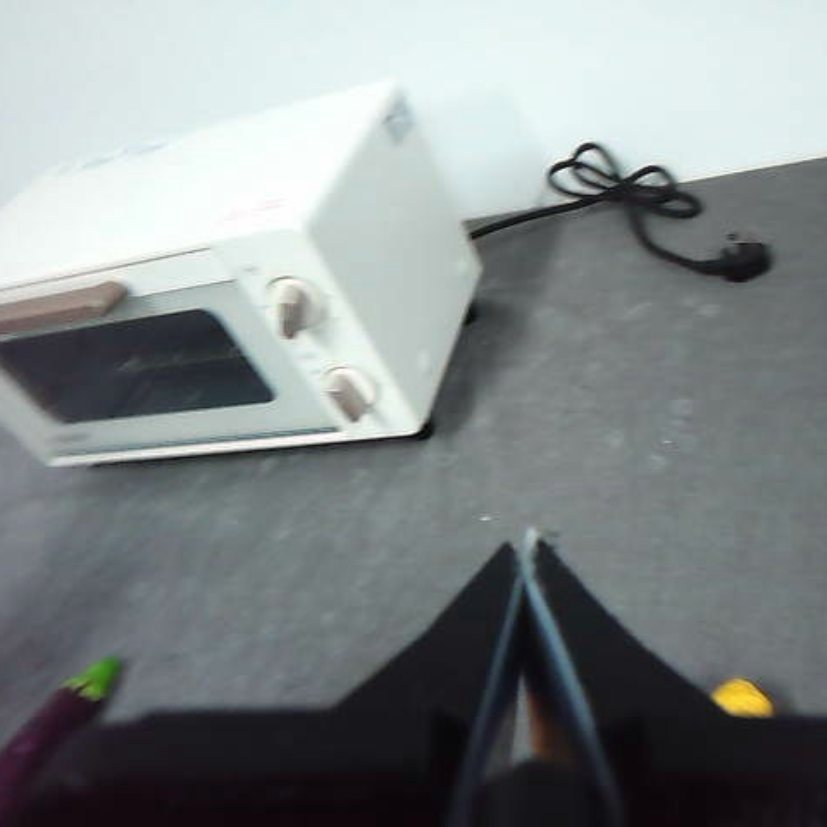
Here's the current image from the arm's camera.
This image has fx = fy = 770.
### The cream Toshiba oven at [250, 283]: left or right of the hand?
left

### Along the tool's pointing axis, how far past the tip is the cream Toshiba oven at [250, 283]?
0.362 m

